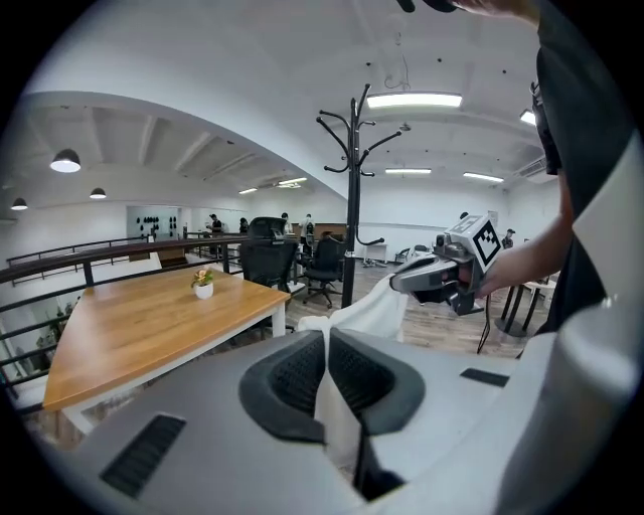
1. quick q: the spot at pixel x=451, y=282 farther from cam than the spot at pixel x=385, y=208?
no
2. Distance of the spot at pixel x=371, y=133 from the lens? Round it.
2.8 m
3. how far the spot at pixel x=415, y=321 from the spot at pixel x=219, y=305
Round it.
2.1 m
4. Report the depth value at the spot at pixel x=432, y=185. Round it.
4.1 m
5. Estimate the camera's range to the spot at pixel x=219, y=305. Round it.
0.6 m
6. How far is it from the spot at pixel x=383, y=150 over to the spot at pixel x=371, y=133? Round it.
0.8 m
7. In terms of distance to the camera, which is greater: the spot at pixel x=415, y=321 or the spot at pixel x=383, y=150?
the spot at pixel x=383, y=150
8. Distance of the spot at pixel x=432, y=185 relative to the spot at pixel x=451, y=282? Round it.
5.7 m
